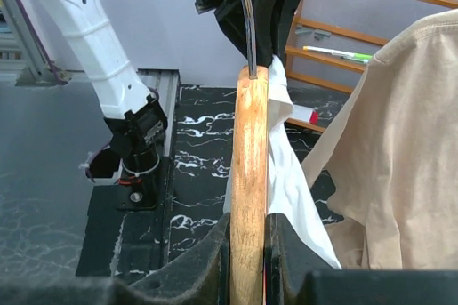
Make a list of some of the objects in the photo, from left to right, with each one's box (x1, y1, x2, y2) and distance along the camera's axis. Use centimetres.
red and white box: [290, 104, 318, 125], 76.9 cm
green and white marker: [303, 46, 373, 64], 67.0 cm

